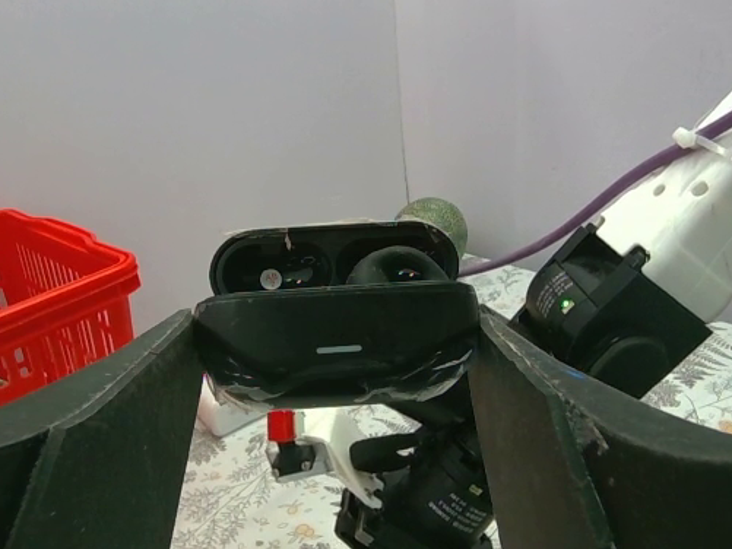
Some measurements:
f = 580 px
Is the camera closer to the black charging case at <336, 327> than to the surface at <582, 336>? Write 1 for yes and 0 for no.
1
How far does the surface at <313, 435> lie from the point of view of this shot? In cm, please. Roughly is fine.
around 34 cm
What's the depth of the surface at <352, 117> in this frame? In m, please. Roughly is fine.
around 0.95 m
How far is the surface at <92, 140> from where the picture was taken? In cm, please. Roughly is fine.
around 68 cm
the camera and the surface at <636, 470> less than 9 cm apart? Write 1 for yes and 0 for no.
1
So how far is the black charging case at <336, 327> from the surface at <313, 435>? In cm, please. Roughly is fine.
around 23 cm
